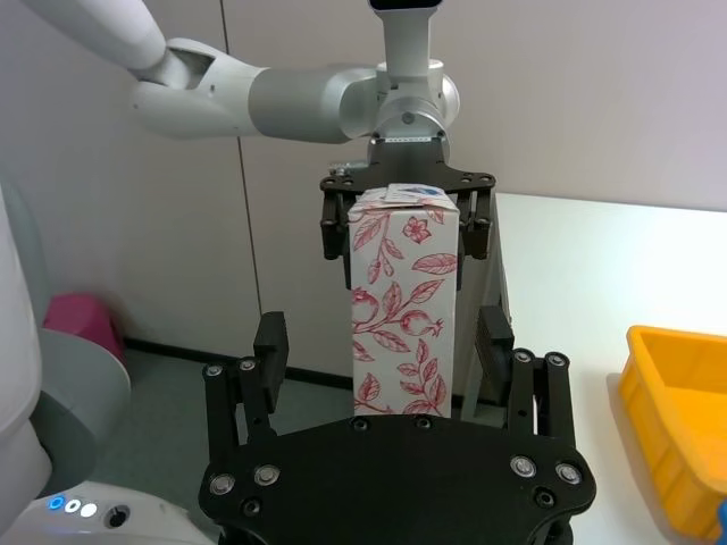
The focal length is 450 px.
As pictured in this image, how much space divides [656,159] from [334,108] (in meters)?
0.659

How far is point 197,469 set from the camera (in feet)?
3.473

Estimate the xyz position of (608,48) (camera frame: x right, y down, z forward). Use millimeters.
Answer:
(396, -362, 719)

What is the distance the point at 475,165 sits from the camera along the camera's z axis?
0.873 metres

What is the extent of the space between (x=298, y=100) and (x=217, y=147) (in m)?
0.571

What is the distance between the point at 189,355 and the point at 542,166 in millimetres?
1101

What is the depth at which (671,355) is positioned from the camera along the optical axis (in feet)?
1.461

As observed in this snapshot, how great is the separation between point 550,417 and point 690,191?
0.875 metres

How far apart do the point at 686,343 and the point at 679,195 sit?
50.1 cm

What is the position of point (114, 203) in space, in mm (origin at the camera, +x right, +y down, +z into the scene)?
(-613, -163, 1083)

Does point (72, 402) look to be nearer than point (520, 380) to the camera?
No

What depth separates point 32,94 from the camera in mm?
966

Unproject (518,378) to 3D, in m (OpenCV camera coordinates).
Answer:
(0.050, 0.035, 0.144)

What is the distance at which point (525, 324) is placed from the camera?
0.565m

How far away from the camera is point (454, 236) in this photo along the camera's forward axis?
0.486ft

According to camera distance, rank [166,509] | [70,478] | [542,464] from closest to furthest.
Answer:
1. [542,464]
2. [70,478]
3. [166,509]

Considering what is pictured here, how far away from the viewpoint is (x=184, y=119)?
19.90 inches

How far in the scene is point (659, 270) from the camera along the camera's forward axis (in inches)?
25.67

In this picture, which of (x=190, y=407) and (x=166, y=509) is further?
(x=190, y=407)

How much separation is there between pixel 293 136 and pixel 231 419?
1.276ft

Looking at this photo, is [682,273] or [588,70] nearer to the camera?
[682,273]

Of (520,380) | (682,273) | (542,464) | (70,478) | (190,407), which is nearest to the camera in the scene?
(542,464)

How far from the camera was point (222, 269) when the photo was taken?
3.709 feet
